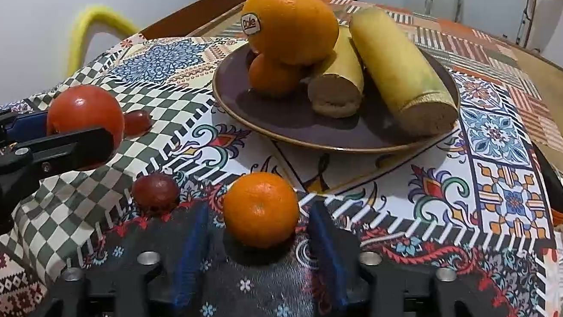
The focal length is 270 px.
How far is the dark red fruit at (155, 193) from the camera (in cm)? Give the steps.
True span ≈ 2.2 cm
Edge pixels: (150, 174), (162, 213)
Apparent span = √((162 - 150)² + (213 - 174)²) = 41 px
Distance = focal length × true span / apparent span = 270 × 2.2 / 41 = 14.5 cm
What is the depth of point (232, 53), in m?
0.23
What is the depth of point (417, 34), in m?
0.75
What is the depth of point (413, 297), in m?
0.06
